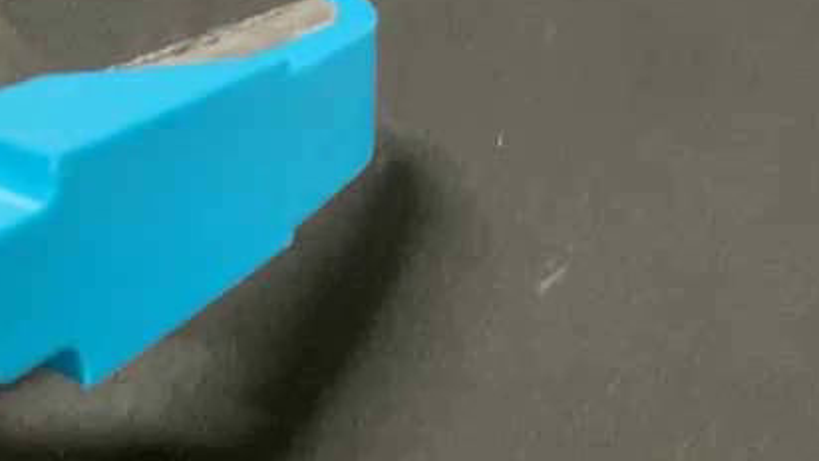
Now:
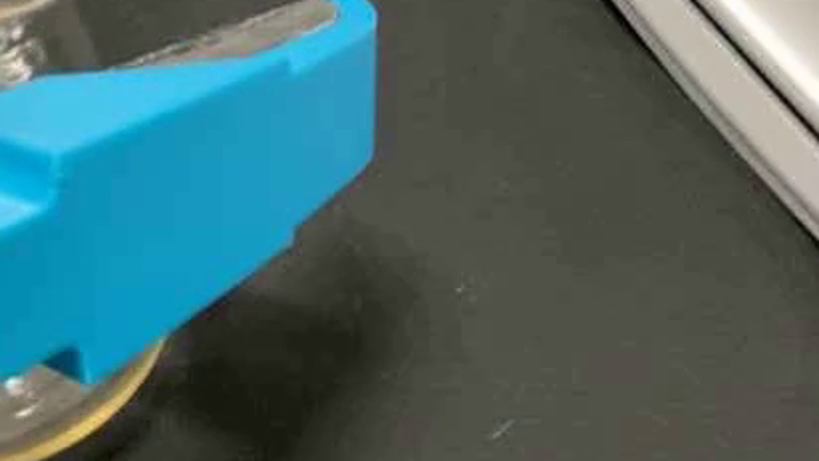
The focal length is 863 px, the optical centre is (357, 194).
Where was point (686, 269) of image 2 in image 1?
[771, 104]
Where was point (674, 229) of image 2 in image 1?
[756, 63]
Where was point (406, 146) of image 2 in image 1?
[436, 5]
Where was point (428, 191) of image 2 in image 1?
[461, 49]
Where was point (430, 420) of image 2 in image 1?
[462, 278]
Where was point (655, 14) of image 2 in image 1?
out of view
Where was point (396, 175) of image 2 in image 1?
[425, 36]
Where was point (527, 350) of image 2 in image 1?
[576, 202]
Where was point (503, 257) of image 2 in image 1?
[548, 108]
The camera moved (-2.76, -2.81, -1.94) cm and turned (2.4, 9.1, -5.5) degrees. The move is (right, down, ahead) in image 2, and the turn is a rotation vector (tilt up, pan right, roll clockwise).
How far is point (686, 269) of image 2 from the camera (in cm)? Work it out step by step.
Match in image 1: (771, 104)
Lens distortion: small
Corrected for the turn = (771, 104) rotated by (-2.4, -9.1, 5.5) degrees = (617, 176)
Shift in y = 176 - 269 = -93 px
Pixels from centre = 176 - 194 = -18 px
Depth = (focal length · move down - pixels from centre · move ahead) / shift = (863 · (-2.81) - (-18) · (-1.94)) / (-93) = (-2425.03 - 34.92) / (-93) = -2459.95 / (-93) = 26.5 cm
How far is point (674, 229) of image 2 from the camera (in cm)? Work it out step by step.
Match in image 1: (756, 63)
Lens distortion: small
Corrected for the turn = (756, 63) rotated by (-2.4, -9.1, 5.5) degrees = (607, 136)
Shift in y = 136 - 229 = -93 px
Pixels from centre = 136 - 194 = -58 px
Depth = (focal length · move down - pixels from centre · move ahead) / shift = (863 · (-2.81) - (-58) · (-1.94)) / (-93) = (-2425.03 - 112.52) / (-93) = -2537.55 / (-93) = 27.3 cm
